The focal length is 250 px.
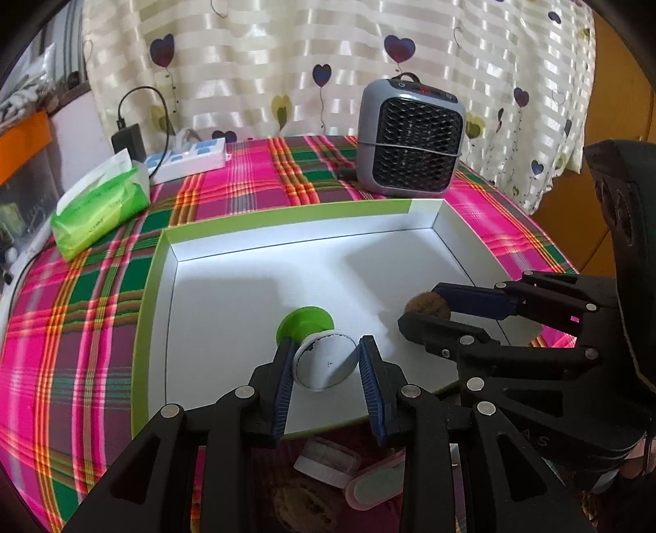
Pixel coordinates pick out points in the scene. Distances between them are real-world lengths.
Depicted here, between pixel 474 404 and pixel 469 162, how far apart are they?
699 millimetres

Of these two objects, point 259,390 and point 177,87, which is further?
point 177,87

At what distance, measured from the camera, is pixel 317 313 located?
122mm

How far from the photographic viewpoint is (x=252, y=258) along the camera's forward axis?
0.614ft

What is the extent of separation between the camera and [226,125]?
35.4 centimetres

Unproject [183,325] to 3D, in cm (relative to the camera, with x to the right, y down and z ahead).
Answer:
(-9.4, 3.1, 14.4)

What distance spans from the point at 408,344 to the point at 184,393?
13.9cm

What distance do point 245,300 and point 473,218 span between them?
26.8 cm

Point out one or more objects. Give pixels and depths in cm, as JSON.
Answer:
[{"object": "green cap", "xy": [305, 320], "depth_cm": 12.0}]

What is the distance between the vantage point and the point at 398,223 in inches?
8.49

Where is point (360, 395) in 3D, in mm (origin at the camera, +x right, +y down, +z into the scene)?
(18, 64, 128)

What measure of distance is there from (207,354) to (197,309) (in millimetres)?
35

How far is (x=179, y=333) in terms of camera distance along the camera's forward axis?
14.0cm

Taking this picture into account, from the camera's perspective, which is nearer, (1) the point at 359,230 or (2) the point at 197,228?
(2) the point at 197,228

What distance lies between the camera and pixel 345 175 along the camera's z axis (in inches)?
11.74

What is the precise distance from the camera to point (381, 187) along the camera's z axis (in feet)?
0.826

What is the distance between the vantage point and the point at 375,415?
7.5 centimetres

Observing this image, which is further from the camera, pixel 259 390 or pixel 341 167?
pixel 341 167
